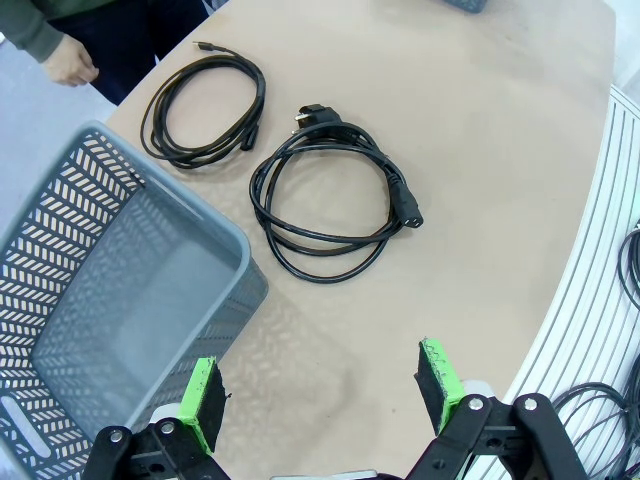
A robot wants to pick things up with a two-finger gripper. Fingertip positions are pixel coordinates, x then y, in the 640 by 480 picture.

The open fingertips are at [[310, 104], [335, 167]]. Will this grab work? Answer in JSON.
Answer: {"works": true}

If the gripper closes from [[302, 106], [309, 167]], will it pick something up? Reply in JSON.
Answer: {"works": true}

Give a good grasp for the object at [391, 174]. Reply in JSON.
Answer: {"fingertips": [[364, 193], [415, 171]]}

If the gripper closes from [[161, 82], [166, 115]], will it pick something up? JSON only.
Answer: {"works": false, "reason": "finger_hits_object"}

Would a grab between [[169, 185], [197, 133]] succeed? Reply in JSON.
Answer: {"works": false, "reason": "blocked"}

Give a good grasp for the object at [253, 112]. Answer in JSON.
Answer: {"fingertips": [[246, 86], [270, 75]]}

